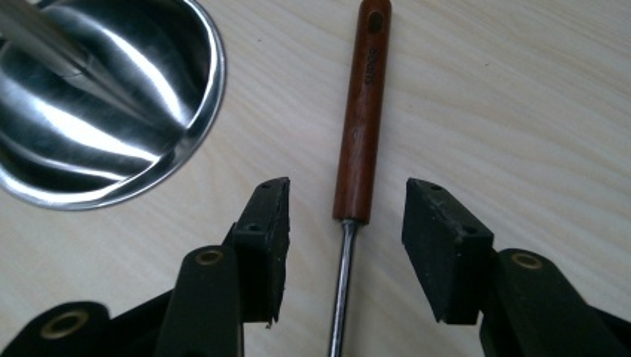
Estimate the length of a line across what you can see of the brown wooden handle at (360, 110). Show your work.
Real size ≈ 1.6 cm
Edges: (348, 109), (380, 112)
Size in pixels = √((380 - 348)² + (112 - 109)²) = 32 px
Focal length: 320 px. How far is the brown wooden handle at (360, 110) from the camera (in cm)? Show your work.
Distance from the camera = focal length · real size / size in pixels = 320 · 1.6 / 32 = 16.0 cm
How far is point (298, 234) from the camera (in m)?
0.16
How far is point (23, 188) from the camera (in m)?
0.17
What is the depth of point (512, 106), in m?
0.17
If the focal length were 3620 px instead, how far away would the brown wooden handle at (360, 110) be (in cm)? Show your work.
Distance from the camera = focal length · real size / size in pixels = 3620 · 1.6 / 32 = 181.0 cm
